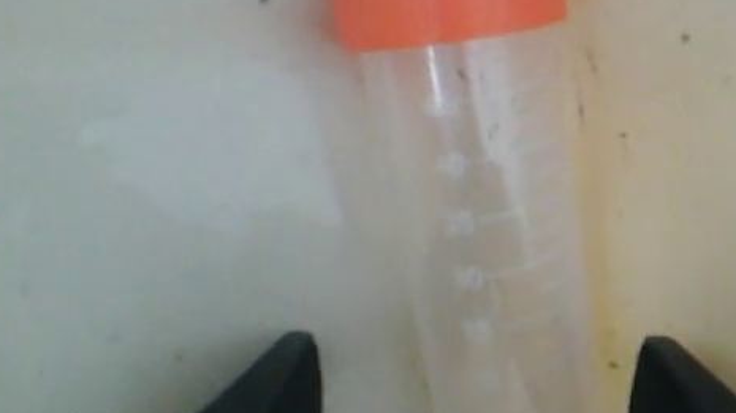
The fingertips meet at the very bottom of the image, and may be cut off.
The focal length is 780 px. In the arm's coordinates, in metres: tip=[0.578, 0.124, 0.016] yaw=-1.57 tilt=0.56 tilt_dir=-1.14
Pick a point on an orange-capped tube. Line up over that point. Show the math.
Orange-capped tube: pixel (451, 24)
Going straight down, the gripper lands at: (451, 373)
Error right in the image: about -0.009 m
Error up in the image: about 0.055 m
Image right, in the arm's axes = (cos(yaw), sin(yaw)) = (cos(-1.57), sin(-1.57)) = (0.001, -1.000)
Image up, in the arm's axes = (-sin(yaw), cos(yaw)) = (1.000, 0.001)
Move = error right * image right + error up * image up = -0.009 * (0.001, -1.000) + 0.055 * (1.000, 0.001) = (0.055, 0.009) m
New position = tip + move = (0.578, 0.124) + (0.055, 0.009) = (0.633, 0.133) m
Distance to move = sqrt(0.055^2 + 0.009^2) = 0.056 m
Lined up to begin with (within 0.02 m)? 0.056 >= 0.02, so no
